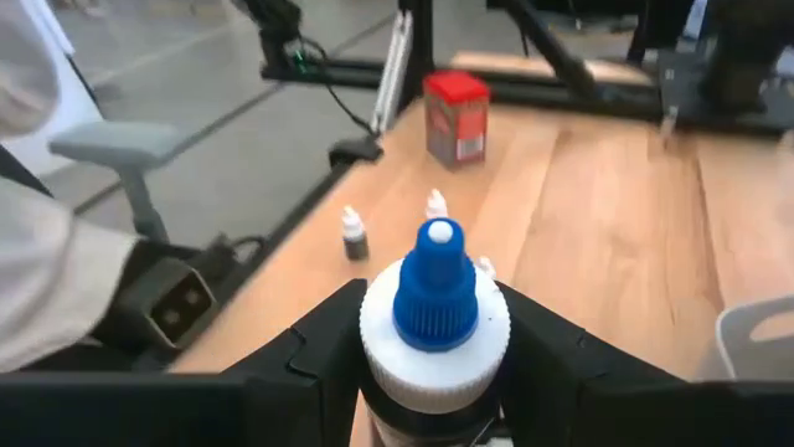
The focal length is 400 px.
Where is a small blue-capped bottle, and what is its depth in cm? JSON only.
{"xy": [434, 323], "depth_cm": 7.4}
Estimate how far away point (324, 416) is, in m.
0.066
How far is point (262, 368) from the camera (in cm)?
6.0
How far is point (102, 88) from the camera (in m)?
3.004
